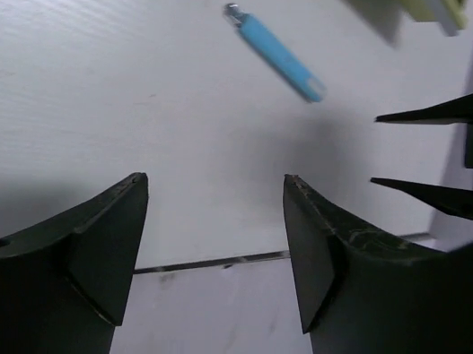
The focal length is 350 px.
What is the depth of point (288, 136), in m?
0.347
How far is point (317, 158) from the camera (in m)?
0.387
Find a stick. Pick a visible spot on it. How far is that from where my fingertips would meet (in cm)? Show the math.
Where the fingertips would meet: pixel (213, 181), depth ≈ 14.9 cm
Stick: pixel (274, 63), depth ≈ 31.1 cm
Forward = object depth - fingertip depth = 31.1 - 14.9 = 16.2 cm
Right of the fingertips ≈ 4.7 cm
Down from the fingertips ≈ -8.7 cm
Total distance = sqrt(forward^2 + right^2 + down^2) = sqrt(16.2^2 + 4.7^2 + (-8.7)^2) = 19.0 cm
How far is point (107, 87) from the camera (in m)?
0.219
